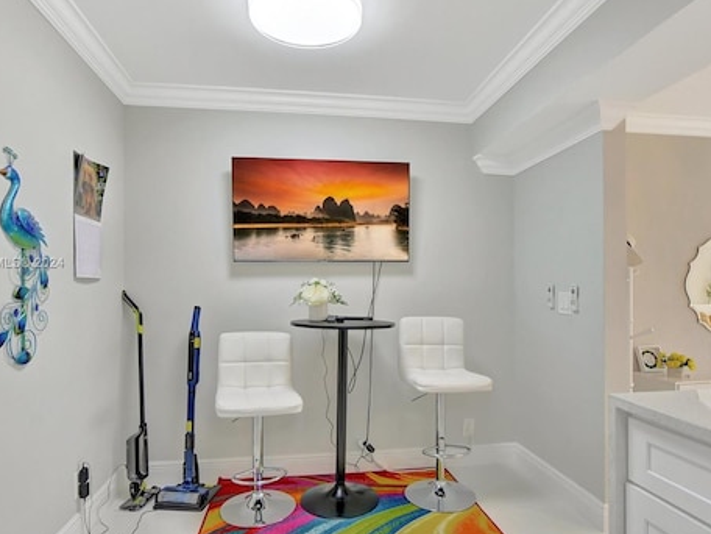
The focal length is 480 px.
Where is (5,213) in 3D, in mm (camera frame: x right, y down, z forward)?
(-1281, -198, 1774)

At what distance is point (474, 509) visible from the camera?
106 inches

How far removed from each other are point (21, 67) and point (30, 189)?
472 millimetres

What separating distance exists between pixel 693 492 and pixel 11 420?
2.19 m

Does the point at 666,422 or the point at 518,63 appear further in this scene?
the point at 518,63

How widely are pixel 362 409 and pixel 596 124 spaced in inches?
89.1

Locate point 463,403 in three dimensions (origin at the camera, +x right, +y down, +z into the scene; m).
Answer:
(0.77, 0.96, 3.38)

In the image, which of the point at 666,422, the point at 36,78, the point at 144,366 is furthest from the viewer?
the point at 144,366

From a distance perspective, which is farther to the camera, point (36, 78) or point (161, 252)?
point (161, 252)

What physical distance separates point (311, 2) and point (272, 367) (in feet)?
6.48

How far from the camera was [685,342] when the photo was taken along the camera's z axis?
348 cm

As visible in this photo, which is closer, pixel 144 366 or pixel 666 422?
pixel 666 422

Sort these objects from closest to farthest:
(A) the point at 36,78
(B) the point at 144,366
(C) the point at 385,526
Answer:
(A) the point at 36,78 < (C) the point at 385,526 < (B) the point at 144,366

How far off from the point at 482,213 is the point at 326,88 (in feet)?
4.56

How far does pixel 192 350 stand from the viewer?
2.86m

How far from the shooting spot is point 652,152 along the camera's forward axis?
3468 millimetres

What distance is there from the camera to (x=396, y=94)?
3138 mm

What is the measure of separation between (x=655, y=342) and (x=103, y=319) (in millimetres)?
3684

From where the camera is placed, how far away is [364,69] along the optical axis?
2.77 meters

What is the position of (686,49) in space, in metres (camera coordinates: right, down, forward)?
(1.30, -0.85, 1.85)

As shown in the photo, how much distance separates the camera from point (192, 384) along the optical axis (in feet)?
9.39

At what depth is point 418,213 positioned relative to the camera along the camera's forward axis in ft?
11.1

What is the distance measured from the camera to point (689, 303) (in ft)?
11.5
